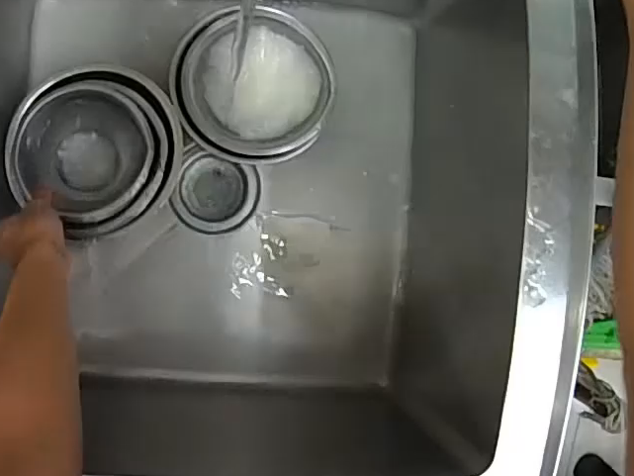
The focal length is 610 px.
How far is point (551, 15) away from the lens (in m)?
0.511

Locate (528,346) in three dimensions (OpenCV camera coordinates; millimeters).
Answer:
(193, 93, 519)

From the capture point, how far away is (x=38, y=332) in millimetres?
405

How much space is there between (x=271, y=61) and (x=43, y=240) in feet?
1.166

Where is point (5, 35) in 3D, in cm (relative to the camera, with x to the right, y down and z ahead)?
(-34.6, -24.4, 60.4)

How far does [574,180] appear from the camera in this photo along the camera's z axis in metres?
0.523

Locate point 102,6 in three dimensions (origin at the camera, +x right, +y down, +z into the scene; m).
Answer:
(-0.268, -0.310, 0.720)

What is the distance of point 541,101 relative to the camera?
51.0cm

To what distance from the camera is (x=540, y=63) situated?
0.510m

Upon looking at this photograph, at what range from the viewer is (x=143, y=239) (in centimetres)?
74.7

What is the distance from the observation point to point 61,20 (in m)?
0.704

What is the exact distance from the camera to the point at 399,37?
0.774 metres

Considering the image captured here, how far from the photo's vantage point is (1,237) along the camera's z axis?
522 millimetres
